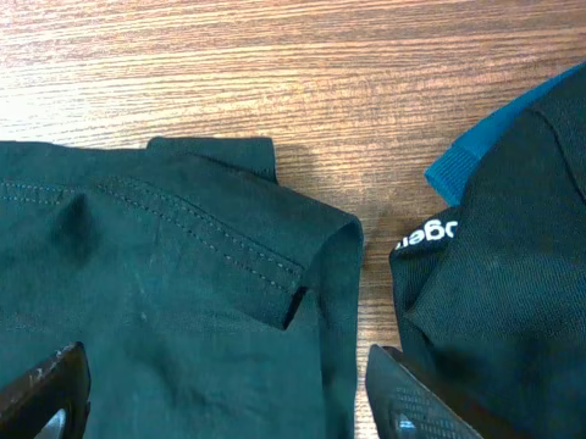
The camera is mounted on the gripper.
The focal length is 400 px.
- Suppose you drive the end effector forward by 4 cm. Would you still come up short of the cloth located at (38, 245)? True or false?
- true
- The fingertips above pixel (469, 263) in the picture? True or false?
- False.
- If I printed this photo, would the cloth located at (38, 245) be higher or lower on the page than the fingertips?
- The cloth located at (38, 245) is higher in the photo.
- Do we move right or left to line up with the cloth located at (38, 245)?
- Going by the photo, left.
